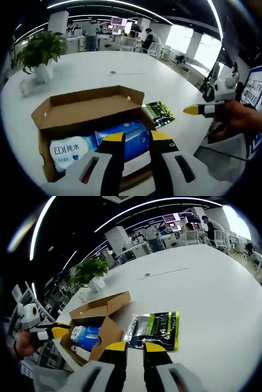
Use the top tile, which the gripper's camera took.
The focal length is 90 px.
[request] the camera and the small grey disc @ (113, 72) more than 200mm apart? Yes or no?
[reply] yes
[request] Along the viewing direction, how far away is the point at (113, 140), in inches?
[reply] 3.4in
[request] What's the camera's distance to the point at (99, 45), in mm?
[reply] 2526mm
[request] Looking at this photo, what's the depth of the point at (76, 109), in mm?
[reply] 211mm
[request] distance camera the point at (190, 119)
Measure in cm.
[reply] 35.4cm
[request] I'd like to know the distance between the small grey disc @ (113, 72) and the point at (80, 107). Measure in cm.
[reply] 35.2cm
